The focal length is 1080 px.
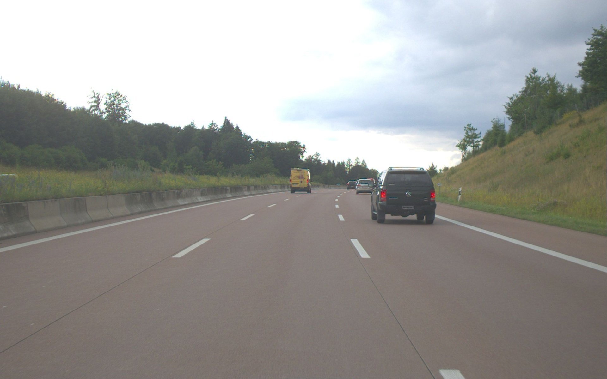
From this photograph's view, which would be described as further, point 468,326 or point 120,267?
point 120,267

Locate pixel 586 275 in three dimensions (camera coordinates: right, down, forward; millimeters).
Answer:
(4398, 1387, 16732)

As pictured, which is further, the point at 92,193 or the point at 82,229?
the point at 92,193

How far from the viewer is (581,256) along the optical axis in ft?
68.3

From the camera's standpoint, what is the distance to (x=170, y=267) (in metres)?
17.5

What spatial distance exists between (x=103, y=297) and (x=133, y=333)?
3173 millimetres

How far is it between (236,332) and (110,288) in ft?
14.4

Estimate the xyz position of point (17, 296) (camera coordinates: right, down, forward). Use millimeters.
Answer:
(-3475, 1347, 13271)

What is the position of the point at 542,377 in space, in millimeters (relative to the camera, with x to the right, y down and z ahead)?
(1825, 1447, 8211)

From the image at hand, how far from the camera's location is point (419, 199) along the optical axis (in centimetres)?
3353

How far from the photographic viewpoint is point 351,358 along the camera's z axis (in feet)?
29.6

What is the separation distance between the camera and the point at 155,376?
8153 mm

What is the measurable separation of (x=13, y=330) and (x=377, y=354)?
364cm

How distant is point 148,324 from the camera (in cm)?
1089

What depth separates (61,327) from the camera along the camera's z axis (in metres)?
10.6

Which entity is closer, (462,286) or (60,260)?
(462,286)

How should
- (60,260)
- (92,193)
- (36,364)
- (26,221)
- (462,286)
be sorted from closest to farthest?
(36,364), (462,286), (60,260), (26,221), (92,193)

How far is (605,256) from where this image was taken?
2083cm

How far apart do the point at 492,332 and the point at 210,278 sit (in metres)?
5.95

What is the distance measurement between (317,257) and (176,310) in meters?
7.82

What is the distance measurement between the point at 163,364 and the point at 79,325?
8.02 ft

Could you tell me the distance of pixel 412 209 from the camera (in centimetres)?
3350

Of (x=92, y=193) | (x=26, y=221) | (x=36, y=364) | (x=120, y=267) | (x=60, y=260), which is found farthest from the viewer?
(x=92, y=193)
